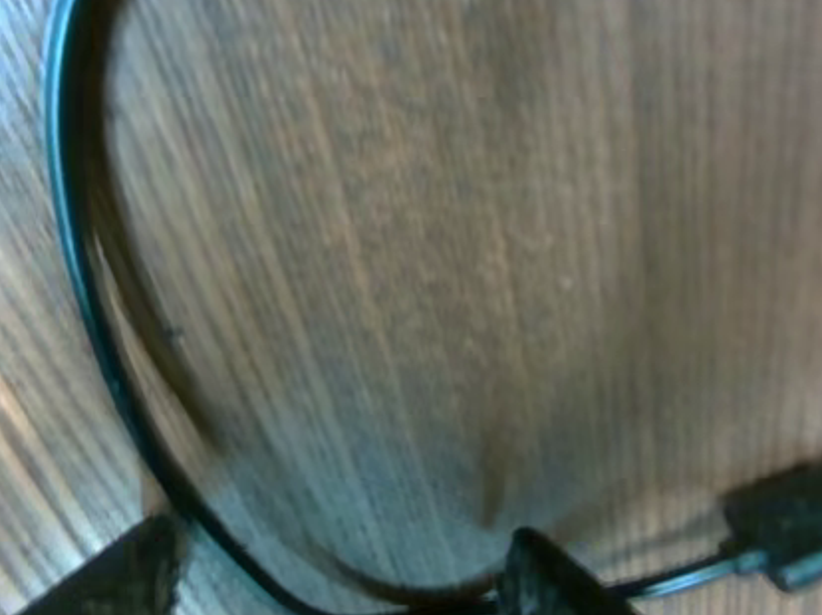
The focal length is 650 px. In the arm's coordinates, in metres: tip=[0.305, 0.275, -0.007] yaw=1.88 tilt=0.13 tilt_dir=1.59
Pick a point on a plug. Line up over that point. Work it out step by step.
Plug: pixel (819, 518)
Going straight down, the gripper lands at: (335, 524)
Gap right in the image ~ 0.076 m
Gap up in the image ~ 0.001 m
Image right, in the arm's axes = (cos(yaw), sin(yaw)) = (cos(1.88), sin(1.88)) = (-0.304, 0.953)
Image up, in the arm's axes = (-sin(yaw), cos(yaw)) = (-0.953, -0.304)
Move = gap right * image right + gap up * image up = 0.076 * (-0.304, 0.953) + 0.001 * (-0.953, -0.304) = (-0.024, 0.072) m
Goal = tip + move = (0.305, 0.275) + (-0.024, 0.072) = (0.281, 0.347) m
Length of the move = sqrt((-0.024)**2 + 0.072**2) = 0.076 m
Lined up already (within 0.02 m)? 0.076 >= 0.02, so no
